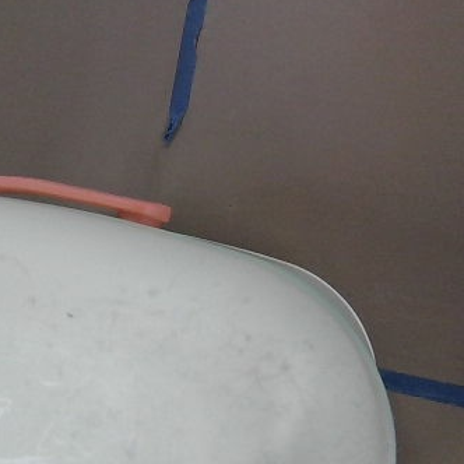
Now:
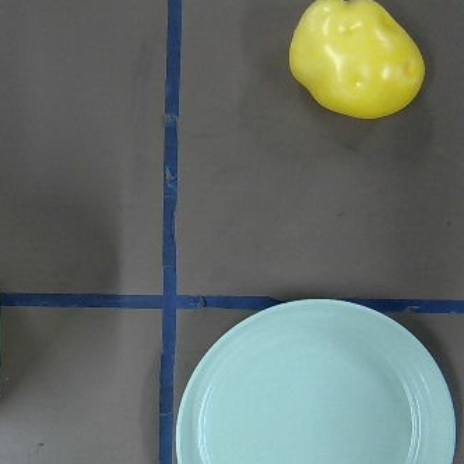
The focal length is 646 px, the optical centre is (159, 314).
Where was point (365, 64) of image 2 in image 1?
out of view
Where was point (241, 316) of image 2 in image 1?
out of view
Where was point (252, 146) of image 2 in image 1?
out of view
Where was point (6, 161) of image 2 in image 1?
[418, 174]
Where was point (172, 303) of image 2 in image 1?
out of view
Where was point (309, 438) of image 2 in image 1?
out of view
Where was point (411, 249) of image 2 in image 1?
out of view
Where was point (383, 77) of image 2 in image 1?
out of view
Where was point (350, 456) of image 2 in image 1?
out of view
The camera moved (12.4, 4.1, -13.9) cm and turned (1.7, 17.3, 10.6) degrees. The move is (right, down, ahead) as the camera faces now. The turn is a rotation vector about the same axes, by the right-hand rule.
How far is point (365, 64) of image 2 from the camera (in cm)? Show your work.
Same point in image 1: out of view, so can't triangulate
Depth by eye ≈ 41.7 cm
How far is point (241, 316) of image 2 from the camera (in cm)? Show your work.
Same point in image 1: out of view, so can't triangulate
Depth by eye ≈ 47.8 cm
